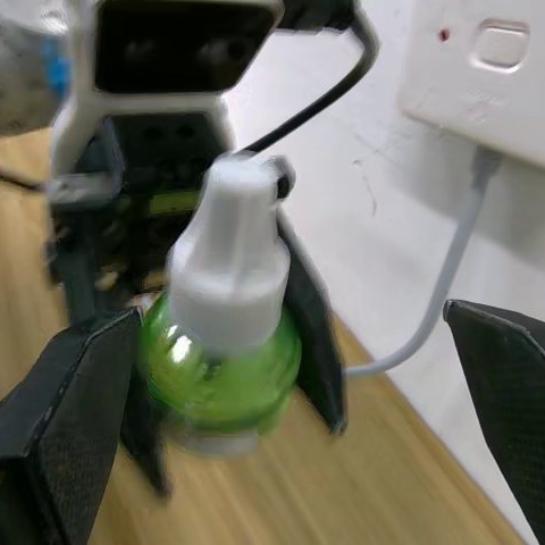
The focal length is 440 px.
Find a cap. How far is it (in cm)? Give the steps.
Pixel: (232, 252)
Endpoints: (174, 246), (289, 263)
Size in pixels = √((289 - 174)² + (263 - 246)²) = 116 px
Actual size ≈ 2.5 cm
Distance = focal length · actual size / size in pixels = 440 · 2.5 / 116 = 9.5 cm
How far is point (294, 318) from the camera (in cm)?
12.3
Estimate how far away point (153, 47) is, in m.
0.111
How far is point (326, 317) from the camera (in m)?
0.124
